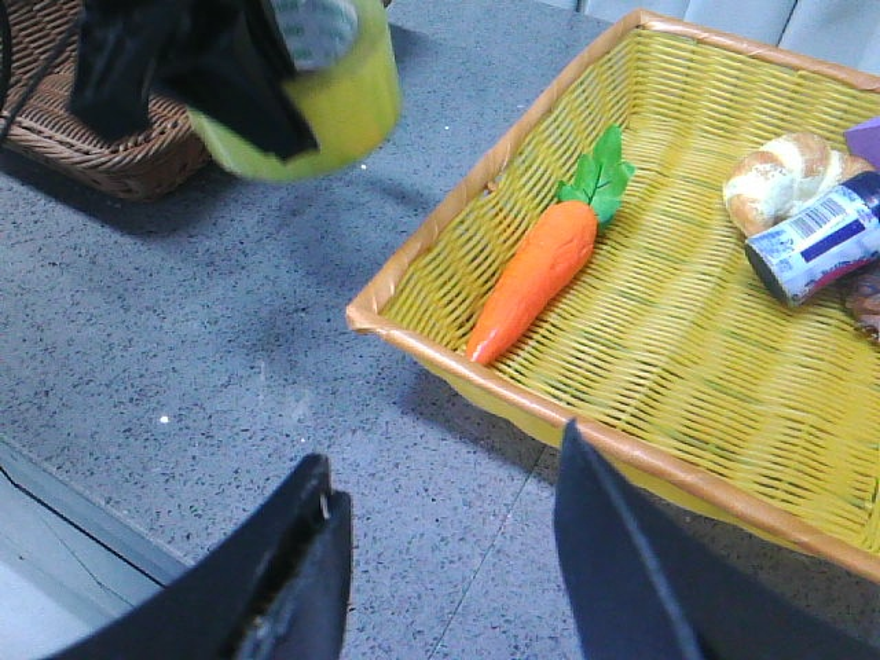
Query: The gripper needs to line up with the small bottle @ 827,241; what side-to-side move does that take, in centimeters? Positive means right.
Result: 21.3
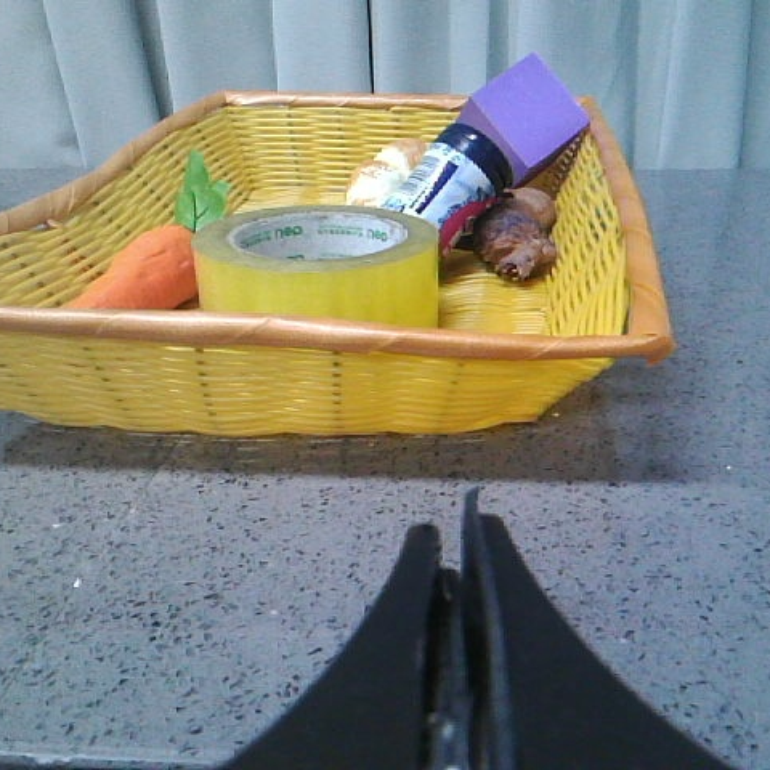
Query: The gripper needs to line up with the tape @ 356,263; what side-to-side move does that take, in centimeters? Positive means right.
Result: -4.0
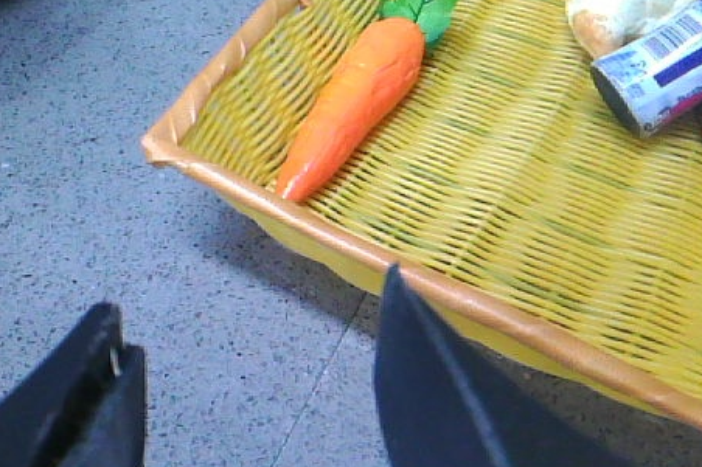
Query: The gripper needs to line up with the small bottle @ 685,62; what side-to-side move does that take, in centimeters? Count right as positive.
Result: 21.5
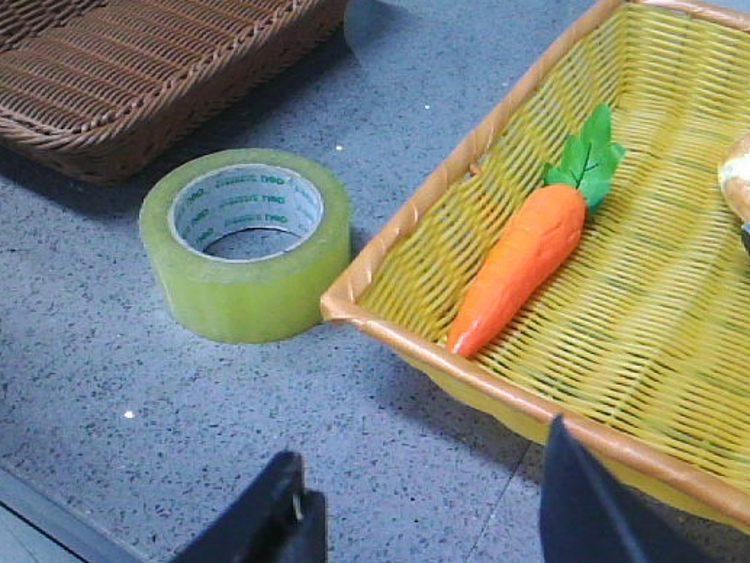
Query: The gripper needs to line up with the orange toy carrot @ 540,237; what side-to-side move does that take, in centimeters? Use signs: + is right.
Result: 6.3
